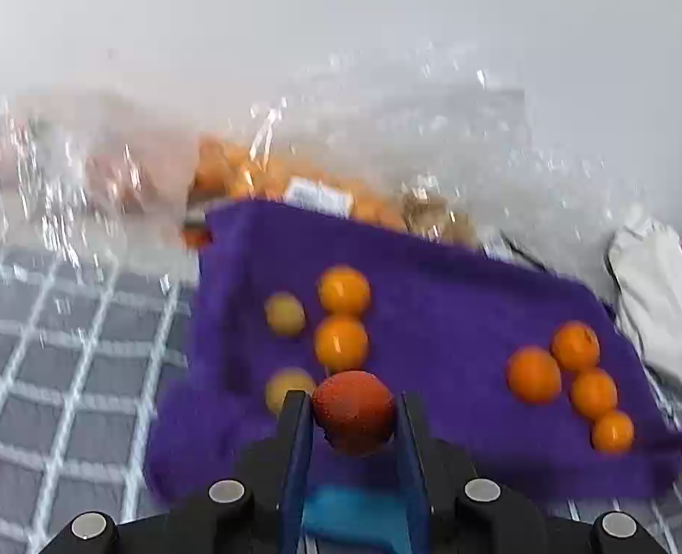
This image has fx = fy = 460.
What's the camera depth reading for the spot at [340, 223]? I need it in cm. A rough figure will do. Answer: Its depth is about 36 cm.
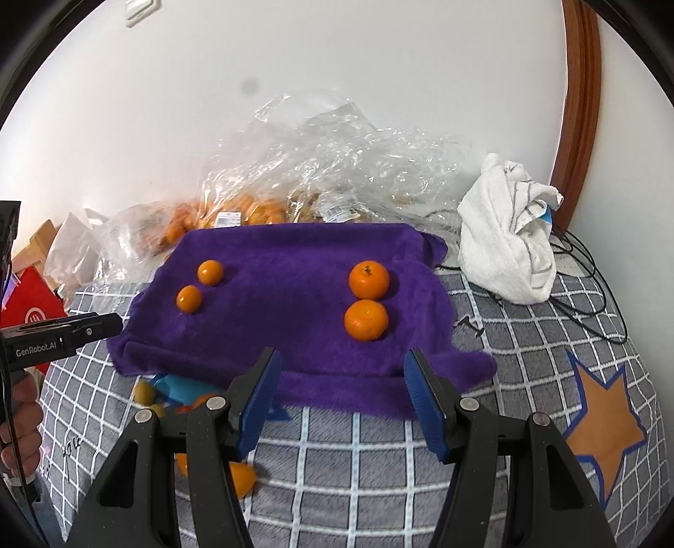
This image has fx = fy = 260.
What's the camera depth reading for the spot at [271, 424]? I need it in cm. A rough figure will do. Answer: Its depth is about 20 cm.
